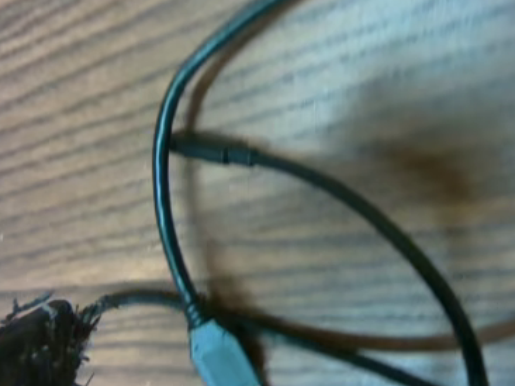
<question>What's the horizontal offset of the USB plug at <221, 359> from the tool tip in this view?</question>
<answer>1.2 in left</answer>
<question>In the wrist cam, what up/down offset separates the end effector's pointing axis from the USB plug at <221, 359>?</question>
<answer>1.8 in down</answer>
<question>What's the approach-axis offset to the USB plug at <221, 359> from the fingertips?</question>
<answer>1.3 in</answer>
